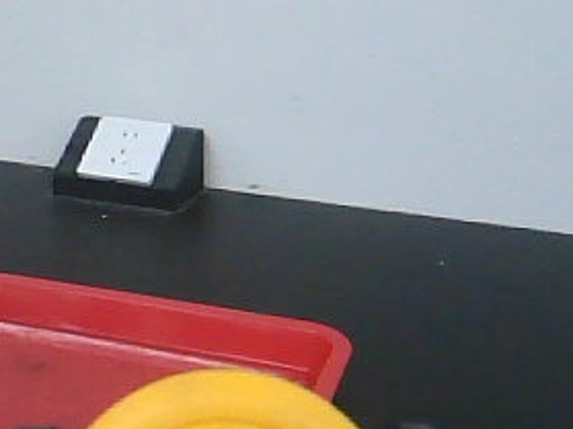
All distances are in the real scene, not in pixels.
Operator: For the log: distance between the point at column 469, row 378 and the point at column 52, row 3?
Robot: It comes to 64.7 cm.
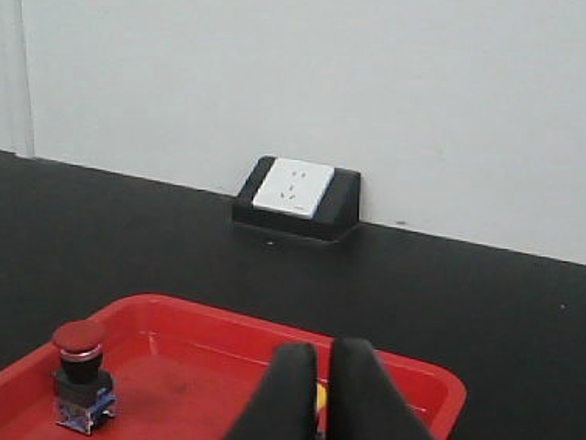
Operator: For the log: distance between the point at column 201, row 201 and the point at column 139, row 17?
Robot: It comes to 27.2 cm.
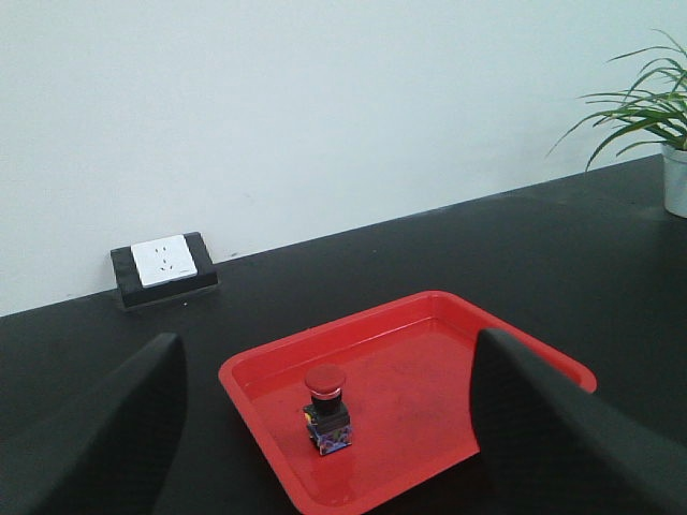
Operator: For the log: distance between the point at column 663, row 112 and the point at column 251, row 94?
Robot: It comes to 76.7 cm.
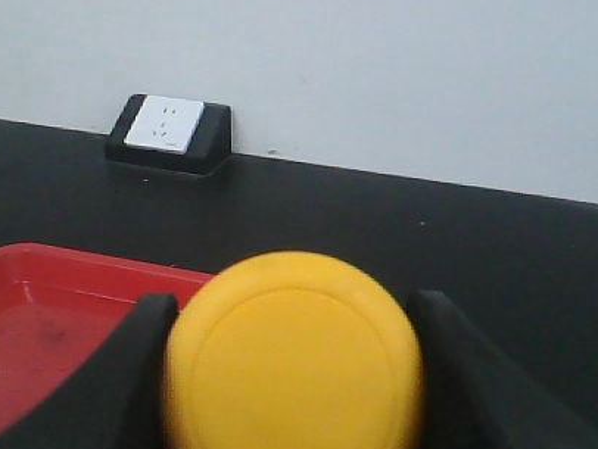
Operator: For the log: distance between the point at column 49, row 133 and the point at column 148, row 167?
Robot: It comes to 20.8 cm.
